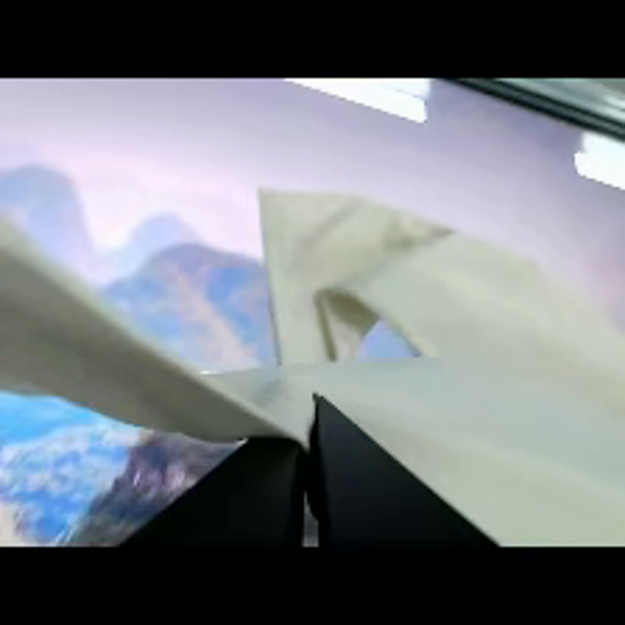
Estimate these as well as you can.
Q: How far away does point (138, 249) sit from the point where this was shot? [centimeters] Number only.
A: 55.2
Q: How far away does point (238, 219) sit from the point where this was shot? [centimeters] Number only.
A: 62.0
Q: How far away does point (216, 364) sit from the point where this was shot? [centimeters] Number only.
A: 53.3
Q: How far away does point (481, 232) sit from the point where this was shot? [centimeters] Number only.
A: 73.4
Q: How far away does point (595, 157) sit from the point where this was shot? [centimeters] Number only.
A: 85.2
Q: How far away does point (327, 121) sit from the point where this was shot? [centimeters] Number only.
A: 72.5
